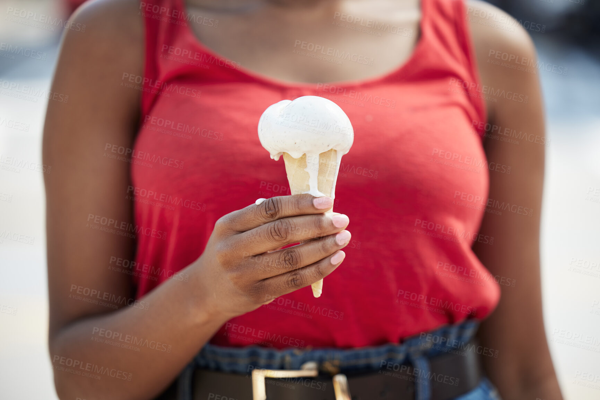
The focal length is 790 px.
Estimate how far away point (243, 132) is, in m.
0.71
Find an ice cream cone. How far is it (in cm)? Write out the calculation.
Position in the image: (323, 181)
Endpoints: (312, 159), (318, 296)
Apparent span = √((318 − 312)² + (296 − 159)²) = 137 px
Physical span ≈ 11.2 cm
Depth = focal length × physical span ÷ apparent span = 790 × 11.2 ÷ 137 = 64.6 cm
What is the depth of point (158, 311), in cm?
67.9
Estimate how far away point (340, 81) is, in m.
0.77
